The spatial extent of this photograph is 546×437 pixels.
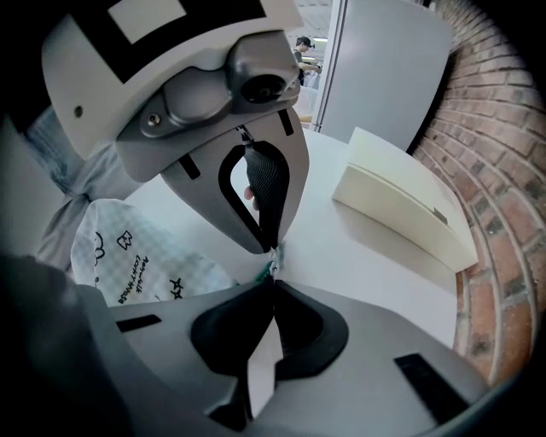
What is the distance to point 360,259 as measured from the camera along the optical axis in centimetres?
13.0

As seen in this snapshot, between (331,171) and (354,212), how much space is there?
0.323ft

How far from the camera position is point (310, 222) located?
15.6cm

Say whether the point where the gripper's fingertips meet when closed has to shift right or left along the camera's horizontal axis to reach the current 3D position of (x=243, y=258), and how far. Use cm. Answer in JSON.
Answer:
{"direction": "left", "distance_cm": 2.6}

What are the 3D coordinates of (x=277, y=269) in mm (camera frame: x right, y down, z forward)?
(1, 49, 120)

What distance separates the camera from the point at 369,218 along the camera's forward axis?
0.168 meters

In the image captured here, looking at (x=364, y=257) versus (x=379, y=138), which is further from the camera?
(x=379, y=138)

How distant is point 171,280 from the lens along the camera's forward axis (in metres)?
0.081

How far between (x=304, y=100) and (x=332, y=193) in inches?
70.29

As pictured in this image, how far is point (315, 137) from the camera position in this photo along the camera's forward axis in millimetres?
338

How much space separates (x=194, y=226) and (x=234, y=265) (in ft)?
0.241

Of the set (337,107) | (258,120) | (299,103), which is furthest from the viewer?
(299,103)

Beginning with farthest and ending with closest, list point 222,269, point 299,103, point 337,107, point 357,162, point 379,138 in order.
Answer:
point 299,103 > point 337,107 > point 379,138 > point 357,162 > point 222,269

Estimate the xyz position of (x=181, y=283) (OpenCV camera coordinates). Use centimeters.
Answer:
(-7.8, 5.4, 8.4)

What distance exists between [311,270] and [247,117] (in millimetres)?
142

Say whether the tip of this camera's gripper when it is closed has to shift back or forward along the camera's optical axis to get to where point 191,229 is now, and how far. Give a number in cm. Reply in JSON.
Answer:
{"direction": "forward", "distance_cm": 3.2}

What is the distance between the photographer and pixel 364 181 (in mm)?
138

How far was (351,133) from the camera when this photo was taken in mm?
586

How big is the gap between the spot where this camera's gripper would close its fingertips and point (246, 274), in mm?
22

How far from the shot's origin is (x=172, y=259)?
0.294 feet

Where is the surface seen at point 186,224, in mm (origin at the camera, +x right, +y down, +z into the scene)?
(-113, 8, 142)

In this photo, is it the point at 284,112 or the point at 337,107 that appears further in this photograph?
the point at 337,107

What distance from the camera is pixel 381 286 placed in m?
0.111

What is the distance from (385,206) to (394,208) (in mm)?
14

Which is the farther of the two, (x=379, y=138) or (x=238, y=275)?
(x=379, y=138)

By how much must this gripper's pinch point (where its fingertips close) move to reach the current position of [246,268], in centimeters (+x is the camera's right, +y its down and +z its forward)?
(-2.2, -0.5, 1.1)

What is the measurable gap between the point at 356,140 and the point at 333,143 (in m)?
0.155
